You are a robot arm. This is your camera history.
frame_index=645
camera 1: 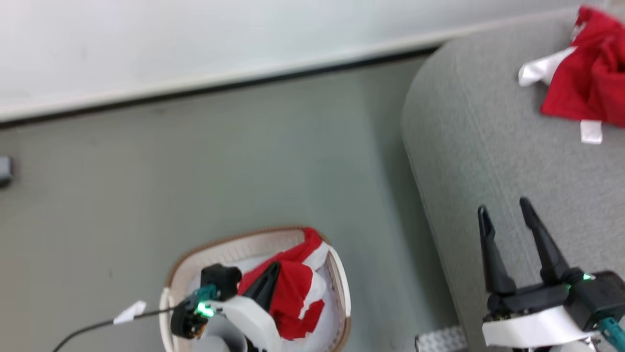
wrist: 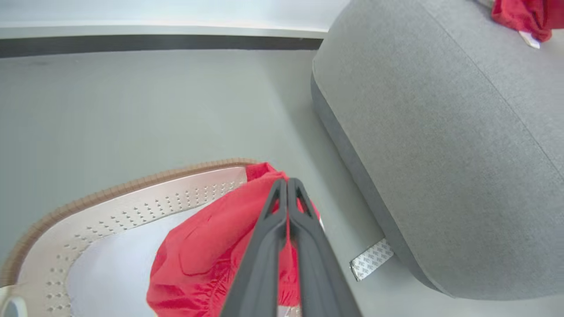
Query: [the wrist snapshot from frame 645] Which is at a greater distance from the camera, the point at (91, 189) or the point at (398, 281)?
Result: the point at (398, 281)
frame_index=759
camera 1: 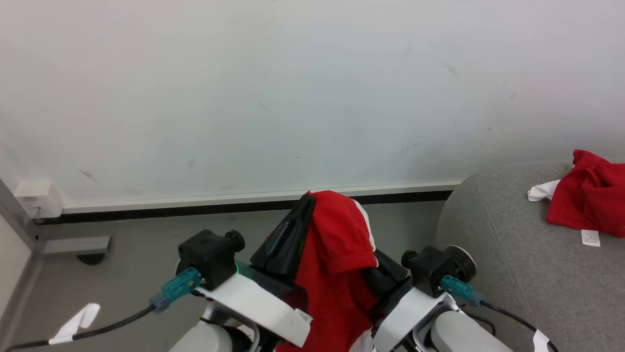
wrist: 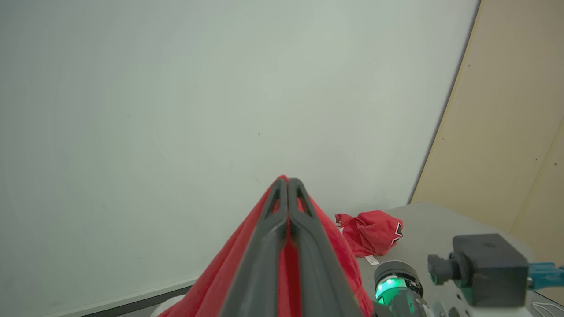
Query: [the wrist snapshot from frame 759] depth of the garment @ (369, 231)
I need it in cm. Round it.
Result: 56 cm
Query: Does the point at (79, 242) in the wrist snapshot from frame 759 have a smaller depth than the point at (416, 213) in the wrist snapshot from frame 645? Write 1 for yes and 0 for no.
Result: 0
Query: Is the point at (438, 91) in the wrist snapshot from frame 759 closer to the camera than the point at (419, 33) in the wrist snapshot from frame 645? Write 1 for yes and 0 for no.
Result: 0
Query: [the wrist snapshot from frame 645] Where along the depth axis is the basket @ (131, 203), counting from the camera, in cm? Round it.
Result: 26 cm
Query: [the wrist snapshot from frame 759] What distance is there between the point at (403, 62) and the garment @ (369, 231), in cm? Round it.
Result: 90 cm
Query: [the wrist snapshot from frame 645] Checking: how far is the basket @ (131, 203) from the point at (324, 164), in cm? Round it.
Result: 42 cm
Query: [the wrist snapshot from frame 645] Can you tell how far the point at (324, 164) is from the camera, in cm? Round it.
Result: 56 cm
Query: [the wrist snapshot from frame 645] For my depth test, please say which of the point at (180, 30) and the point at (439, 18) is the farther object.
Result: the point at (180, 30)
